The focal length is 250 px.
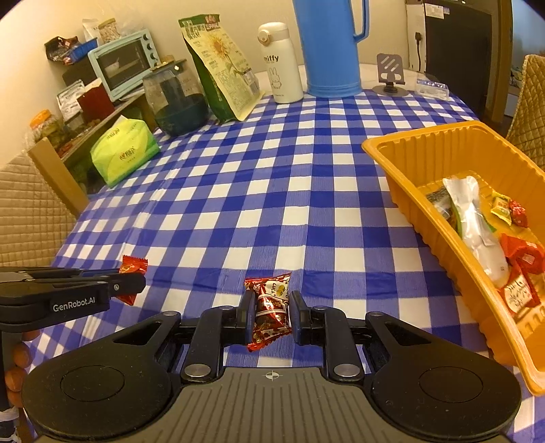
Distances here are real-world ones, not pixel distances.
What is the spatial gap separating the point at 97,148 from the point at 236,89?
31.8 cm

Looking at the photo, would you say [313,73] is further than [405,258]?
Yes

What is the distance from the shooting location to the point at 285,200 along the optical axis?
0.30 metres

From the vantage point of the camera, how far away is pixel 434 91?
1.400ft

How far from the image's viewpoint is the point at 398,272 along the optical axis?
0.21 meters

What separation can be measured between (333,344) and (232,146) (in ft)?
1.35

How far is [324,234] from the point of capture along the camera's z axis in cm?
25.6

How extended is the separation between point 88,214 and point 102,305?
378mm

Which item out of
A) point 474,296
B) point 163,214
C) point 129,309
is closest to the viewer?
point 474,296

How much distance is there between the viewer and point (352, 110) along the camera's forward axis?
0.43m

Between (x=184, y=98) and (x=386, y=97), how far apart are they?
43.8 cm

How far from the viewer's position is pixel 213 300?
23.3 cm

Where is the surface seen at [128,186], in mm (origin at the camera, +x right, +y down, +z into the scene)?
(-271, -93, 422)

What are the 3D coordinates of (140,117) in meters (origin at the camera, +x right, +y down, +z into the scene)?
(-0.668, -0.598, 1.067)

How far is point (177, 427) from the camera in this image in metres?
0.04

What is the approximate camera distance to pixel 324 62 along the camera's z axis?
44.3 cm

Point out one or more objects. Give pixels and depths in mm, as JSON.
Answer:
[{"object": "red patterned snack packet", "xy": [271, 308], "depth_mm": 131}, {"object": "white pouch", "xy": [477, 222], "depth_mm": 181}, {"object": "green seed bag", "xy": [218, 72], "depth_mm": 433}, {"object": "blue thermos jug", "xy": [329, 48], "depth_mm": 414}, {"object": "white Miffy bottle", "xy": [280, 65], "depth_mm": 438}, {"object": "orange tray", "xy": [422, 160], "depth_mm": 253}]

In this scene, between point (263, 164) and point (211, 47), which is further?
point (211, 47)
